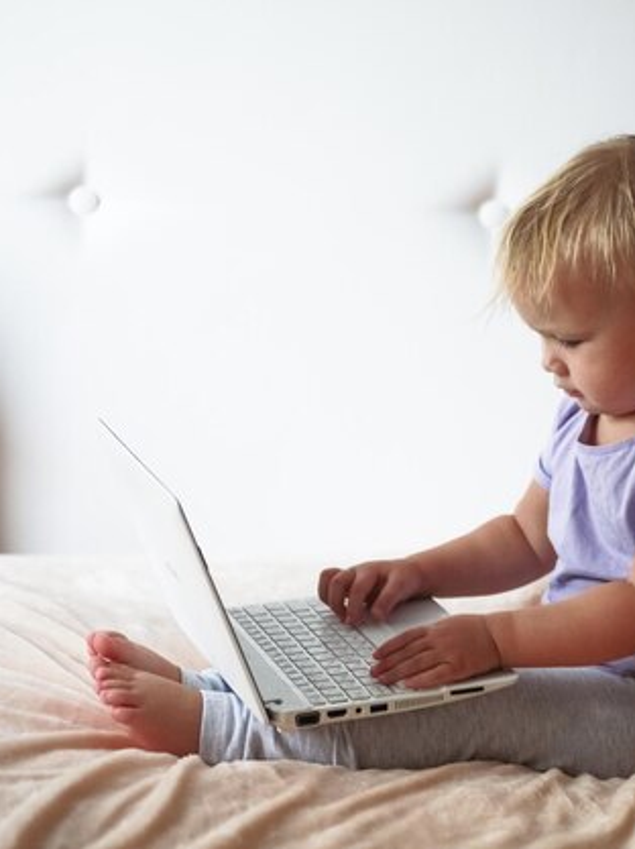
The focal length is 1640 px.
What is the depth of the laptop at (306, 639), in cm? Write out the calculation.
Opposite edges: (109, 456), (516, 678)
True size ≈ 35.0 cm
Size in the image = √((516 − 109)² + (678 − 456)²) = 464 px
Distance from the camera = focal length × true size / size in the image = 1640 × 35.0 / 464 = 123.7 cm
